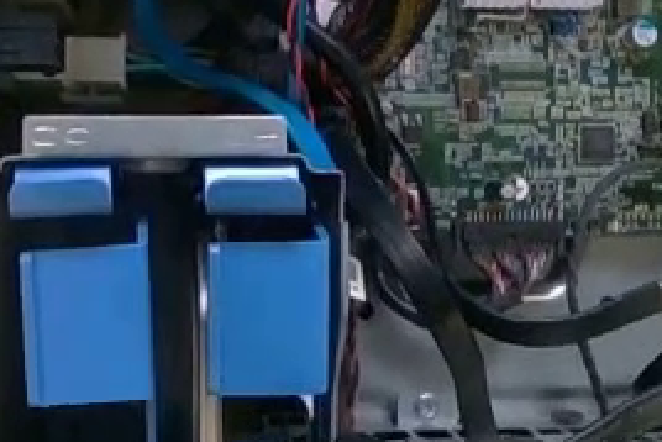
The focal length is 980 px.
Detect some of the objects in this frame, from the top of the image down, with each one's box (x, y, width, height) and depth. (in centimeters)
blue plastic drive bracket: [203, 165, 106, 52], 16.2 cm
blue plastic drive bracket: [10, 168, 143, 239], 16.2 cm
blue plastic drive bracket: [207, 227, 124, 171], 16.5 cm

